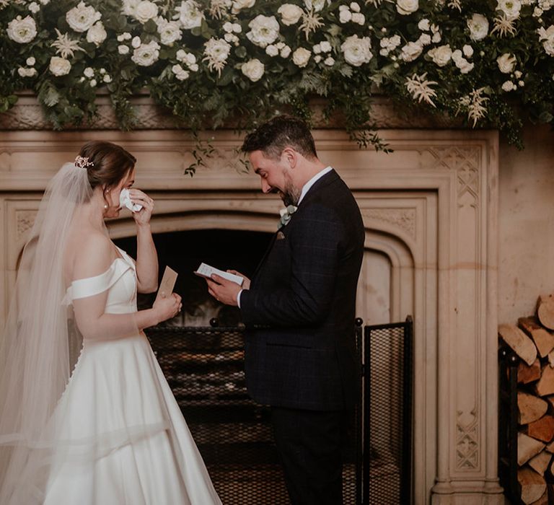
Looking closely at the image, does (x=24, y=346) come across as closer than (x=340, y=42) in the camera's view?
Yes

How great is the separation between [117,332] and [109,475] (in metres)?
0.47

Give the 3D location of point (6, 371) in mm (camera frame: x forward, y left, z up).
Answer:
(2637, 959, -421)

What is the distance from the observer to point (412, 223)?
364 centimetres

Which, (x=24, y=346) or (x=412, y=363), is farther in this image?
(x=412, y=363)

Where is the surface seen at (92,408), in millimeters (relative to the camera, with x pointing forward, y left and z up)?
(2529, 628, -532)

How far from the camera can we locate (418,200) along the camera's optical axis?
3.62 metres

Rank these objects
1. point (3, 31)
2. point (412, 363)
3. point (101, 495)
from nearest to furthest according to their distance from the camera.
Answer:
point (101, 495) → point (3, 31) → point (412, 363)

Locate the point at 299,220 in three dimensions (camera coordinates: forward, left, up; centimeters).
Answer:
(254, -8, 11)

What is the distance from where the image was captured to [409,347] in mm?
3518

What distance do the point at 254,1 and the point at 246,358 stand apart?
1486 millimetres

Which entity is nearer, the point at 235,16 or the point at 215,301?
the point at 235,16

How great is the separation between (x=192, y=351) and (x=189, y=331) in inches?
9.6

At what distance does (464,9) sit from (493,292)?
132cm

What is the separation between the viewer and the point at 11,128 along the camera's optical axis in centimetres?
340

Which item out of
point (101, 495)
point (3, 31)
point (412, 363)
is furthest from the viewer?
point (412, 363)

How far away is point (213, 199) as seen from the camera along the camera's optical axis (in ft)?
11.8

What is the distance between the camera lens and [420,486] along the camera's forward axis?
12.0 feet

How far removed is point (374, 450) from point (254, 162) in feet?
5.82

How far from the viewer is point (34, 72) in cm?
313

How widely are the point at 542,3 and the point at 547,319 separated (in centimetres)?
151

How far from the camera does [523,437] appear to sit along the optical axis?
3.66 meters

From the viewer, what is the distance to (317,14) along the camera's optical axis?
3137 millimetres
